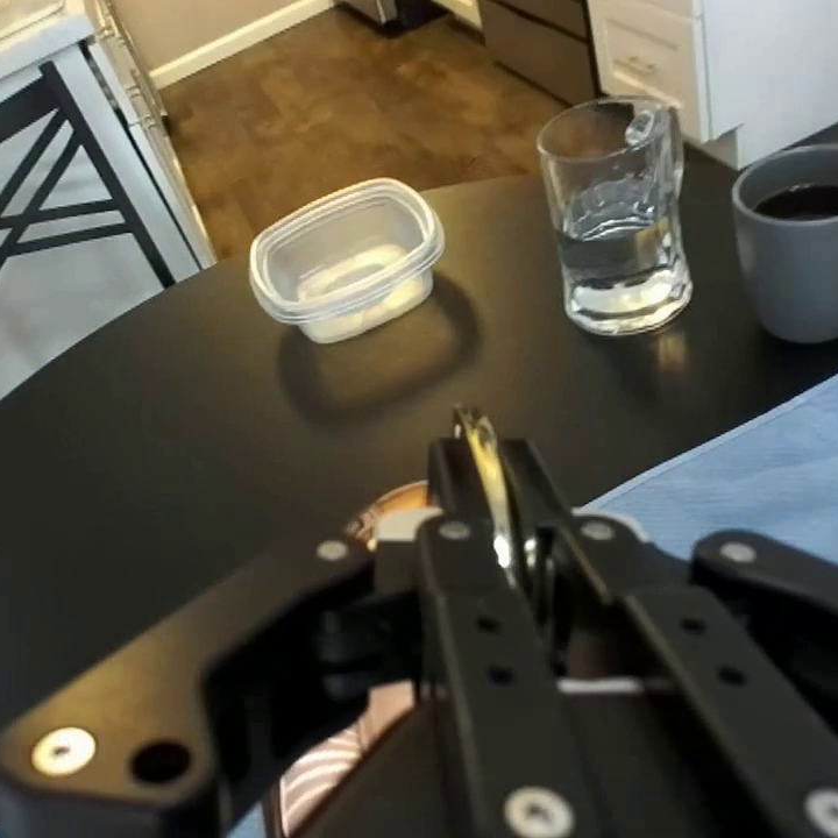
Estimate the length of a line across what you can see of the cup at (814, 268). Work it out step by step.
Physical size ≈ 13.1 cm
Endpoints: (814, 146), (814, 342)
Size in the image = 342 - 146 = 196 px
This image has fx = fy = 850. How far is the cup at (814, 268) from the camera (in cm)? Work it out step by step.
Distance from the camera = focal length × physical size / size in the image = 850 × 13.1 / 196 = 56.8 cm
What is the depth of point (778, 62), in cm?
188.8
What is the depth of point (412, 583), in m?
0.123
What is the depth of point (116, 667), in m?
0.097
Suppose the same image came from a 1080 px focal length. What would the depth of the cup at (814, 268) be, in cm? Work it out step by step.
Distance from the camera = focal length × physical size / size in the image = 1080 × 13.1 / 196 = 72.2 cm
